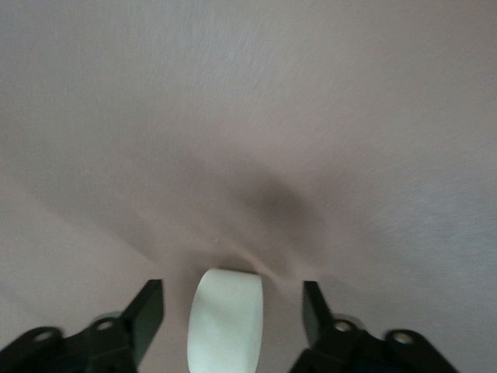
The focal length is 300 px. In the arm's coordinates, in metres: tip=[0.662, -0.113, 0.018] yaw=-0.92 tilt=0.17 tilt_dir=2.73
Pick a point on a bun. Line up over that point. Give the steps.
Bun: at (227, 321)
Spot straight below the gripper: (232, 303)
Gap right in the picture ≈ 0.001 m
Gap up in the picture ≈ 0.002 m
Picture right, in the arm's axes = (cos(yaw), sin(yaw)) = (cos(-0.92), sin(-0.92)) = (0.606, -0.796)
Picture up, in the arm's axes = (-sin(yaw), cos(yaw)) = (0.796, 0.606)
Move = gap right · picture right + gap up · picture up = 0.001 · (0.606, -0.796) + 0.002 · (0.796, 0.606) = (0.002, 0.000) m
Goal = tip + move = (0.662, -0.113) + (0.002, 0.000) = (0.664, -0.113) m
Length of the move = √(0.002² + 0.000²) = 0.002 m
Lined up before moving (within 0.02 m)? 0.002 < 0.02, so yes
